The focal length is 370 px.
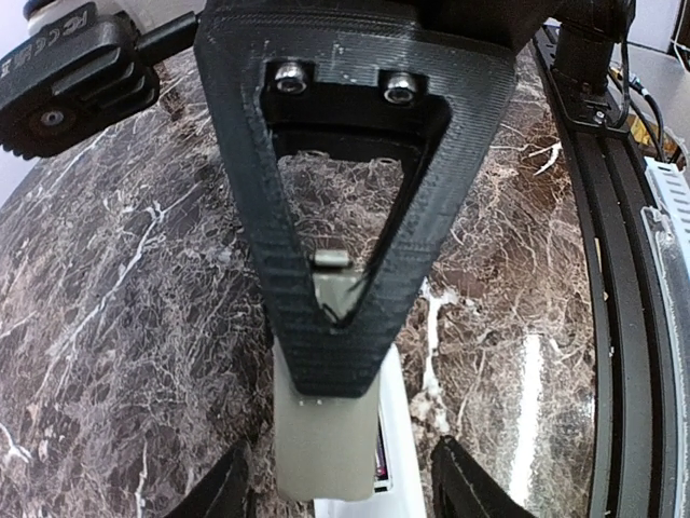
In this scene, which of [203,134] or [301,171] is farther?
[203,134]

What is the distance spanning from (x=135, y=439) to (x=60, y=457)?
7.0 centimetres

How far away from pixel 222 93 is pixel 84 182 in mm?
413

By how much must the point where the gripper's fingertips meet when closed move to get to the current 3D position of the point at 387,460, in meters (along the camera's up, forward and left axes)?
(-0.032, 0.050, -0.020)

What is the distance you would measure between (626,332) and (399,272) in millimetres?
194

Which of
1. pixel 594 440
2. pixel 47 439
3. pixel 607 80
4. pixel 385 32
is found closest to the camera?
pixel 385 32

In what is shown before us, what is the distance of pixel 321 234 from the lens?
0.251 meters

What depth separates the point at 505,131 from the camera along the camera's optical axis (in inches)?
11.35

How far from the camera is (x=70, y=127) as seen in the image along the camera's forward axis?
8.2 centimetres

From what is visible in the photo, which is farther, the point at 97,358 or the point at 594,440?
the point at 97,358

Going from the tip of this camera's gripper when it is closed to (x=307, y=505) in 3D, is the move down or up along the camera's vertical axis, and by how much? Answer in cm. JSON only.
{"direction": "down", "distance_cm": 6.5}

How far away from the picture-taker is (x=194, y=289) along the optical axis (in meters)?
0.241

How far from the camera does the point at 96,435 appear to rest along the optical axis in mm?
185

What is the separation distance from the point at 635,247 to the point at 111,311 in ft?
1.263

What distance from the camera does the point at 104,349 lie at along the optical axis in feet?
0.732

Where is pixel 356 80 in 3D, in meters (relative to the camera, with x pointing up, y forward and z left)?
(0.032, 0.061, -0.004)

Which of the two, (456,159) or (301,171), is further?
(301,171)

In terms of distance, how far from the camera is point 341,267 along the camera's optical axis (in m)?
0.079

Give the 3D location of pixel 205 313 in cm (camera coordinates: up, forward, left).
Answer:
(-3.4, 22.8, 8.5)

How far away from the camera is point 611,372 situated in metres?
0.163

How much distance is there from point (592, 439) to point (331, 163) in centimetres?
26.5

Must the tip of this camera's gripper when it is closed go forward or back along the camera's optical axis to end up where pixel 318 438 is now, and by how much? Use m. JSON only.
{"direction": "back", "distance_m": 0.017}

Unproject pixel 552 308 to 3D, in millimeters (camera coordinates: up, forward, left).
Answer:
(-28, 190, -127)

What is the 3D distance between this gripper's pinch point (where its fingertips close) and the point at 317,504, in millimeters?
71

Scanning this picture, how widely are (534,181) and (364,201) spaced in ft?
0.431

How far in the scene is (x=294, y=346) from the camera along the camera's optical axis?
7.1cm

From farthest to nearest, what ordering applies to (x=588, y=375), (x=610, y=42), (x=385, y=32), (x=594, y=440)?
1. (x=610, y=42)
2. (x=588, y=375)
3. (x=594, y=440)
4. (x=385, y=32)
